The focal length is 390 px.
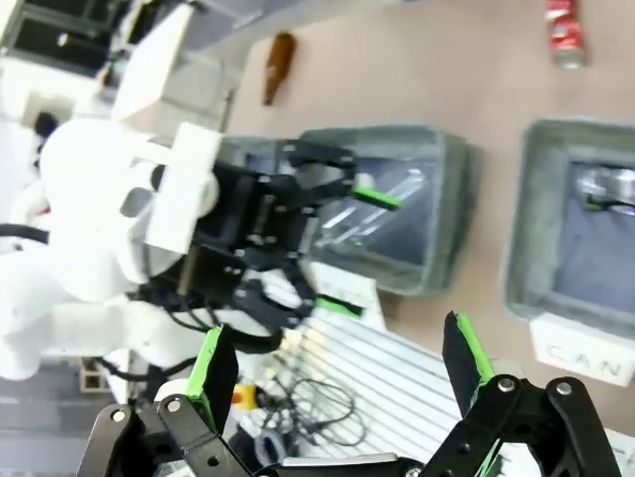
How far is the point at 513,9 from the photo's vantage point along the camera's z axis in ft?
1.578

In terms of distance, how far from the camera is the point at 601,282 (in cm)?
36.9

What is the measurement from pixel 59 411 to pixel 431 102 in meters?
4.516

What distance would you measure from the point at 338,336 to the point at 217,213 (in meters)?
0.601

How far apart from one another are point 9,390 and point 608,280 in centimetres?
462.8

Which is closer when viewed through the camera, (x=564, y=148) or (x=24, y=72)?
(x=564, y=148)

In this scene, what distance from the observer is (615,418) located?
1.066 ft

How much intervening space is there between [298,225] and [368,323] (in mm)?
315

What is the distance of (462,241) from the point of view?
0.521 metres

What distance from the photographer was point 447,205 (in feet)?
1.542

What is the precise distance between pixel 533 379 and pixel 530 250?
16.4 centimetres

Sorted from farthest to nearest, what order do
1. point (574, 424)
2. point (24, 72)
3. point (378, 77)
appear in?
1. point (24, 72)
2. point (378, 77)
3. point (574, 424)

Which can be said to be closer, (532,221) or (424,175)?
(532,221)

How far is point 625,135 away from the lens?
0.971 feet

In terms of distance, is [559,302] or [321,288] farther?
[321,288]

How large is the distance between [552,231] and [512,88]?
216 mm

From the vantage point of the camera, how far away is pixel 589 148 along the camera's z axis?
35.9cm

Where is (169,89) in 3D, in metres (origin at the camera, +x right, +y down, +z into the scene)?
(-0.744, -0.746, 1.761)

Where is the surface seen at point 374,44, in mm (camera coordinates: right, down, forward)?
(111, -380, 694)

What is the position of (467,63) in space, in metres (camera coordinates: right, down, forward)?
(0.235, -0.276, 0.540)

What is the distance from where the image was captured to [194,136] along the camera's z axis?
26.1 centimetres

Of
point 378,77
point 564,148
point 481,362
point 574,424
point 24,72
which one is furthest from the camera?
point 24,72

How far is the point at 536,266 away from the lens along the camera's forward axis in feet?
1.409
